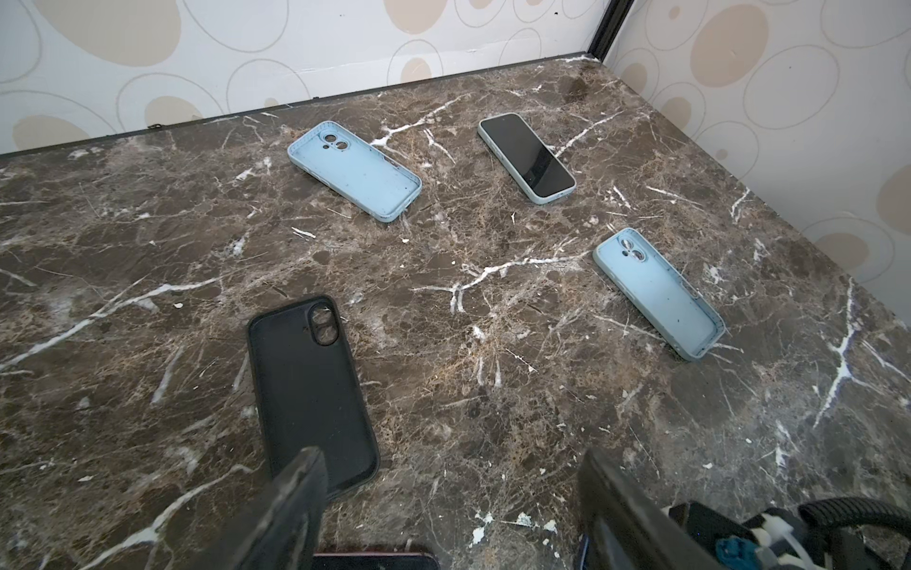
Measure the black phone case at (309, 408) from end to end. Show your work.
True size: about 14.9 cm
Opposite edges: (281, 308), (334, 496)
Size in the image = sqrt((334 - 281)^2 + (496 - 308)^2) = 195 px
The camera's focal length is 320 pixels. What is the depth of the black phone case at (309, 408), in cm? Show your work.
Distance = focal length * true size / size in the image = 320 * 14.9 / 195 = 24.5 cm
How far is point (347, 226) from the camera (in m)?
0.34
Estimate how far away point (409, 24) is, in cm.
46.1
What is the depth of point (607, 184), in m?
0.45
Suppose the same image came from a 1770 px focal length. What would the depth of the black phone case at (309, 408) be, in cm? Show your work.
Distance = focal length * true size / size in the image = 1770 * 14.9 / 195 = 135.2 cm
